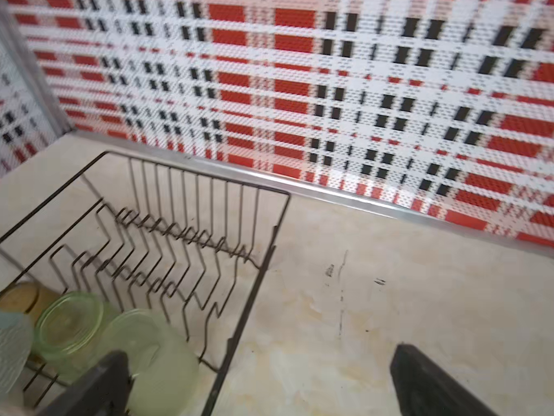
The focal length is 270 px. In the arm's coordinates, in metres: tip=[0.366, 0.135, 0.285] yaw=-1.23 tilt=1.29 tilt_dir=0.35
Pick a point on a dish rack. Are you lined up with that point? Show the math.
Dish rack: pixel (151, 234)
Where the gripper would land, going straight down: below the picture
Error right in the picture ~ -0.203 m
Error up in the picture ~ 0.309 m
Picture right, in the arm's axes = (cos(yaw), sin(yaw)) = (cos(-1.23), sin(-1.23)) = (0.334, -0.942)
Picture up, in the arm's axes = (-sin(yaw), cos(yaw)) = (0.942, 0.334)
Move = error right * picture right + error up * picture up = -0.203 * (0.334, -0.942) + 0.309 * (0.942, 0.334) = (0.223, 0.294) m
New position = tip + move = (0.366, 0.135) + (0.223, 0.294) = (0.589, 0.429) m
Distance to move = sqrt(0.223**2 + 0.294**2) = 0.369 m
Lined up (within 0.02 m)? 0.369 >= 0.02, so no
